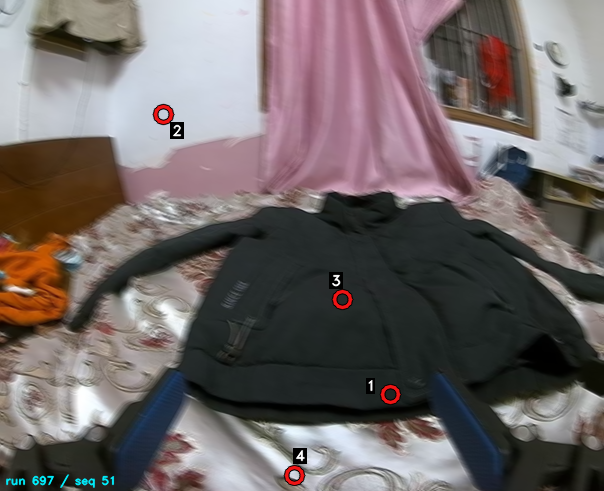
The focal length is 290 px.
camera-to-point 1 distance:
229 millimetres
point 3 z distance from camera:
325 millimetres
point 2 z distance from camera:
1389 millimetres
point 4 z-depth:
189 millimetres
